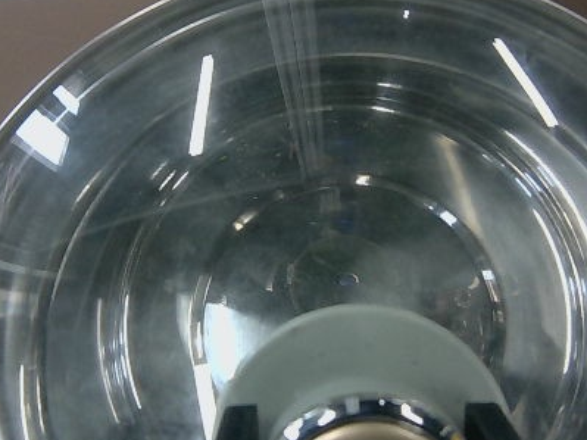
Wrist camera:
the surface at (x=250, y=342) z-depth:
29 centimetres
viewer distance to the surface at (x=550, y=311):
27 centimetres
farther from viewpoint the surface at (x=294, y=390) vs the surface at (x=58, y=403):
The surface at (x=58, y=403)
